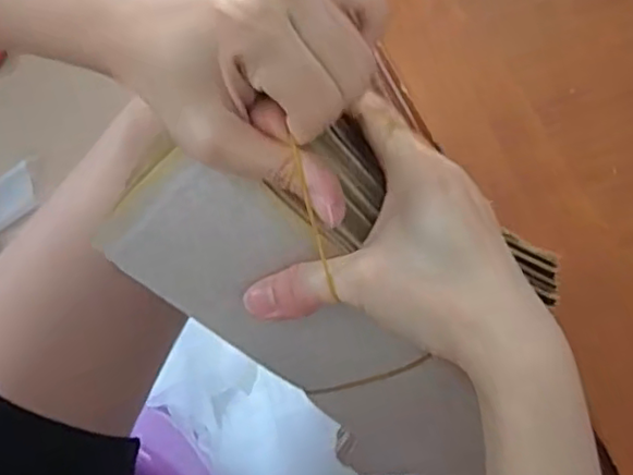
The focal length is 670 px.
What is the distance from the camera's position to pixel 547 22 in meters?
0.494

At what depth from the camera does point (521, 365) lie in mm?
240

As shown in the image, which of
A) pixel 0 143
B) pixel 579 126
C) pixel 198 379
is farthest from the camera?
pixel 0 143

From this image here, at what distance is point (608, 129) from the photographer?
0.464 metres

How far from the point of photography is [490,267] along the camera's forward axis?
0.831ft

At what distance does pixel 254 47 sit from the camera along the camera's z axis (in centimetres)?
21.0

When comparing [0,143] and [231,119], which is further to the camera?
[0,143]

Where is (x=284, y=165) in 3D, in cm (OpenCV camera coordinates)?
(-1.1, -2.6, 23.5)

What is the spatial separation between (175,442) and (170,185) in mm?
481

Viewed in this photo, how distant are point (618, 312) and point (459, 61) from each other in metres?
0.206

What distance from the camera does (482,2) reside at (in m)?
0.500

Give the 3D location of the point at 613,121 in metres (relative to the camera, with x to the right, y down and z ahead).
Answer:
(0.216, -0.084, 0.466)

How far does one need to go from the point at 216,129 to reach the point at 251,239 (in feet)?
0.169

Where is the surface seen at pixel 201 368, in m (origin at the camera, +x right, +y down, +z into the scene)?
(-0.120, 0.136, 0.744)

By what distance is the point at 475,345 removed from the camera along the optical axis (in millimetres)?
243

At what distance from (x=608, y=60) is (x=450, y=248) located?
0.316 m

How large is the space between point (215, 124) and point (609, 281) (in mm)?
311

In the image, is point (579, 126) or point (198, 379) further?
point (198, 379)

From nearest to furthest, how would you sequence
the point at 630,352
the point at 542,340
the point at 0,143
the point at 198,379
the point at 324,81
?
the point at 324,81, the point at 542,340, the point at 630,352, the point at 198,379, the point at 0,143

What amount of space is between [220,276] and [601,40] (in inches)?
14.56

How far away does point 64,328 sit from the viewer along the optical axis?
1.532ft

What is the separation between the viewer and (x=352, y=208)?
0.271 m

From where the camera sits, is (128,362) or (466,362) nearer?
(466,362)
